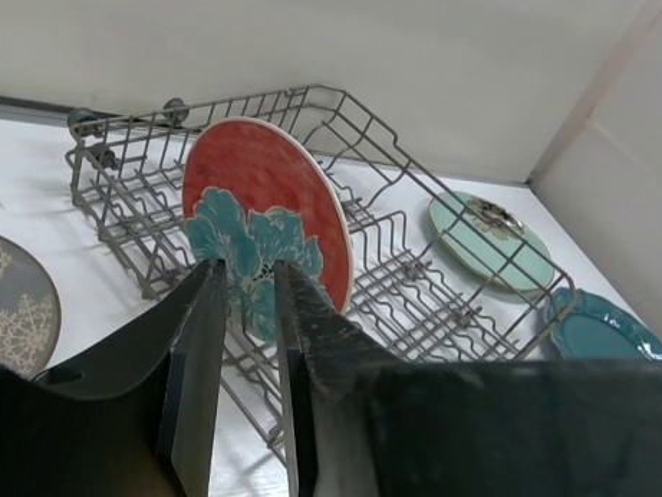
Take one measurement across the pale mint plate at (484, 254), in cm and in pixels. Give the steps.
True size ≈ 19.8 cm
Opposite edges: (432, 200), (549, 284)
Size in the image = √((549 - 432)² + (284 - 200)²) = 144 px
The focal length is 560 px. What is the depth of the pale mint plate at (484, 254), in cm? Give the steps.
Distance from the camera = focal length × true size / size in the image = 560 × 19.8 / 144 = 77.0 cm
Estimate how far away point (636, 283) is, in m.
0.870
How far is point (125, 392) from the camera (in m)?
0.061
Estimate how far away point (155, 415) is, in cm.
6.4
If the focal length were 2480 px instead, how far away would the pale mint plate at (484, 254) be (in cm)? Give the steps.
Distance from the camera = focal length × true size / size in the image = 2480 × 19.8 / 144 = 341.0 cm
